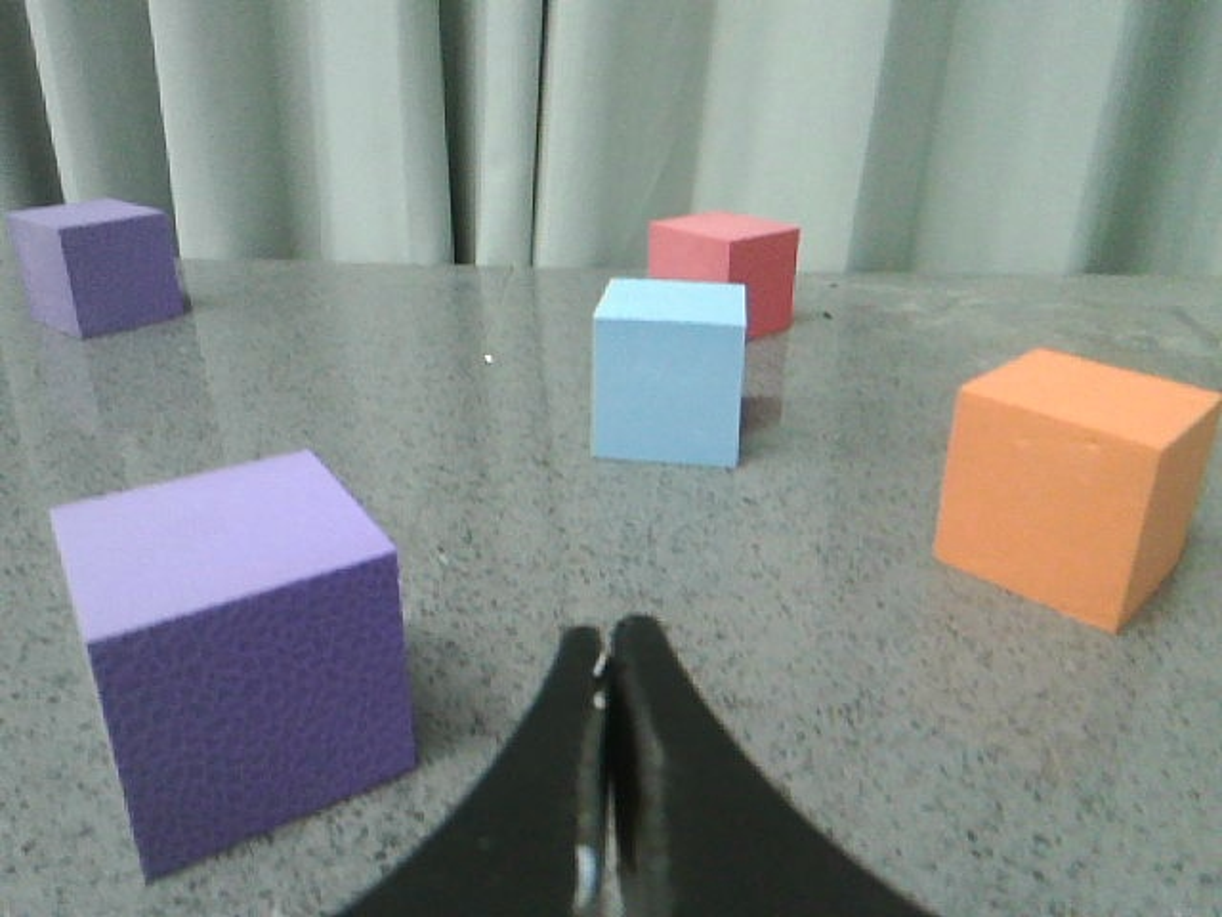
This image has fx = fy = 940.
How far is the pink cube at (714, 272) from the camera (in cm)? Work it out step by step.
Actual size: about 8.2 cm
Endpoints: (650, 268), (793, 279)
Apparent size = sqrt((793 - 650)^2 + (279 - 268)^2) = 143 px
Distance = focal length * actual size / apparent size = 940 * 8.2 / 143 = 53.9 cm
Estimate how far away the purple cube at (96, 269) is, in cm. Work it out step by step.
Actual size: about 7.4 cm
Endpoints: (85, 203), (107, 331)
Apparent size = sqrt((107 - 85)^2 + (331 - 203)^2) = 130 px
Distance = focal length * actual size / apparent size = 940 * 7.4 / 130 = 53.5 cm
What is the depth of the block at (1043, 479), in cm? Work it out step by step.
Actual size: about 7.7 cm
Endpoints: (950, 454), (1189, 519)
Apparent size = sqrt((1189 - 950)^2 + (519 - 454)^2) = 248 px
Distance = focal length * actual size / apparent size = 940 * 7.7 / 248 = 29.2 cm
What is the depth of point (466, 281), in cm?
63.7
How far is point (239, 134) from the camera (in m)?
0.66
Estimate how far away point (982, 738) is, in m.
0.24
